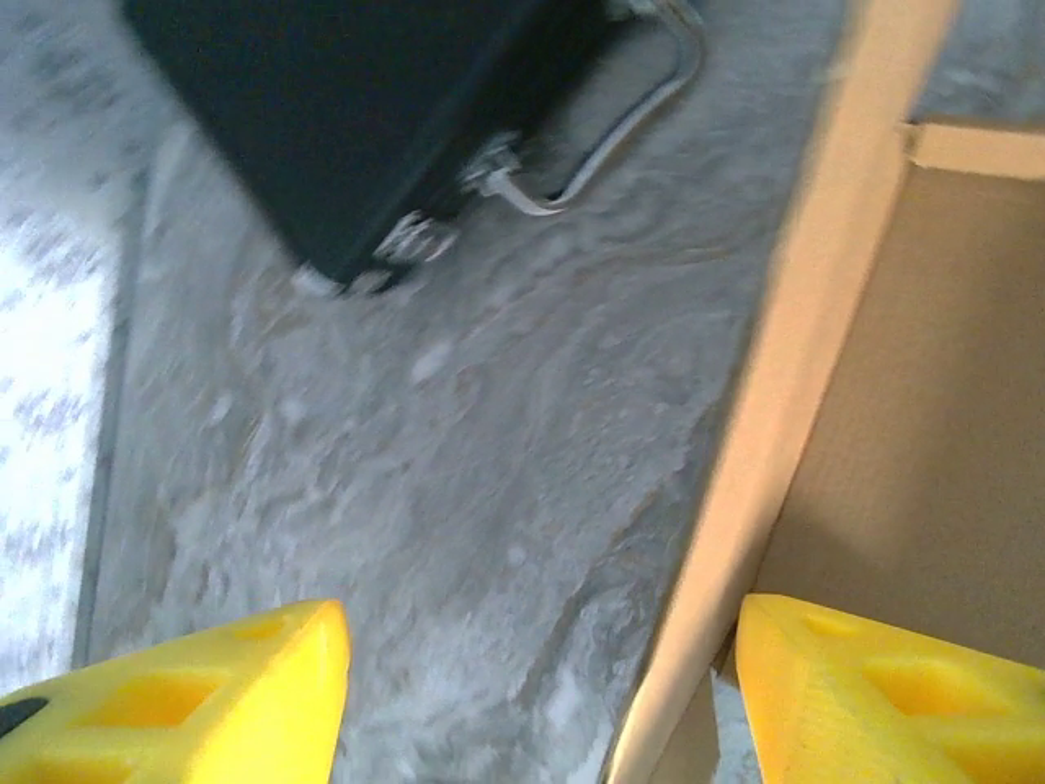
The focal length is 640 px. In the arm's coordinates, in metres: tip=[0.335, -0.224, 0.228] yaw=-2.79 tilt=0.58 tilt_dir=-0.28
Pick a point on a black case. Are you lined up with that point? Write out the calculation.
Black case: pixel (350, 110)
Going straight down, the gripper lands at: (768, 422)
Gap right in the image ≈ -0.162 m
Gap up in the image ≈ 0.135 m
Image right, in the arm's axes = (cos(yaw), sin(yaw)) = (cos(-2.79), sin(-2.79)) = (-0.939, -0.344)
Image up, in the arm's axes = (-sin(yaw), cos(yaw)) = (0.344, -0.939)
Move = gap right × image right + gap up × image up = -0.162 × (-0.939, -0.344) + 0.135 × (0.344, -0.939) = (0.199, -0.071) m
Target = tip + move = (0.335, -0.224) + (0.199, -0.071) = (0.534, -0.295) m
Distance to move = √(0.199² + (-0.071)²) = 0.211 m
Lined up (within 0.02 m)? 0.211 ≥ 0.02, so no
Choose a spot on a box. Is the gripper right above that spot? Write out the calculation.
Box: pixel (884, 448)
Going straight down, the gripper lands at: (768, 422)
Gap right in the image ≈ 0.045 m
Gap up in the image ≈ -0.008 m
Image right, in the arm's axes = (cos(yaw), sin(yaw)) = (cos(-2.79), sin(-2.79)) = (-0.939, -0.344)
Image up, in the arm's axes = (-sin(yaw), cos(yaw)) = (0.344, -0.939)
Move = gap right × image right + gap up × image up = 0.045 × (-0.939, -0.344) + (-0.008) × (0.344, -0.939) = (-0.045, -0.008) m
Target = tip + move = (0.335, -0.224) + (-0.045, -0.008) = (0.290, -0.232) m
Distance to move = √((-0.045)² + (-0.008)²) = 0.046 m
Lined up (within 0.02 m)? 0.046 ≥ 0.02, so no
